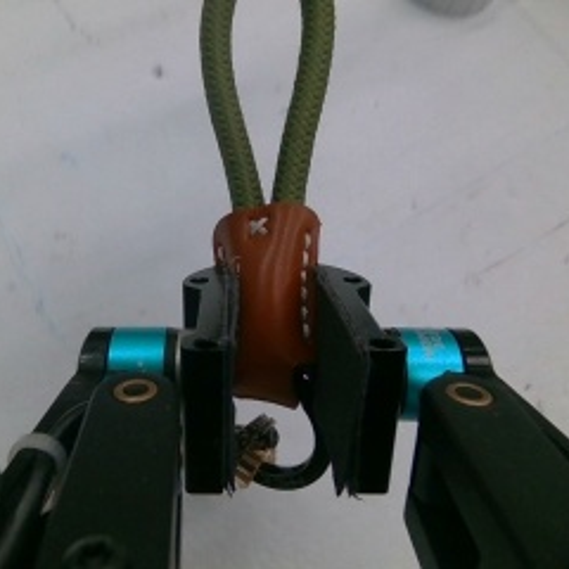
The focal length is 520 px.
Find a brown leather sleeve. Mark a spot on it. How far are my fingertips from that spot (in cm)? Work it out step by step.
Where the fingertips would meet: at (266, 318), depth: about 11.4 cm
Brown leather sleeve: at (266, 235), depth: about 10.1 cm
Forward = object depth - fingertip depth = 10.1 - 11.4 = -1.3 cm
Right of the fingertips: about -0.1 cm
Down from the fingertips: about -1.7 cm
Distance = sqrt(forward^2 + right^2 + down^2) = sqrt((-1.3)^2 + (-0.1)^2 + (-1.7)^2) = 2.1 cm
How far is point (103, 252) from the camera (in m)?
0.20
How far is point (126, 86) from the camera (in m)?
0.22
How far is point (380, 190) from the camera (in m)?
0.22
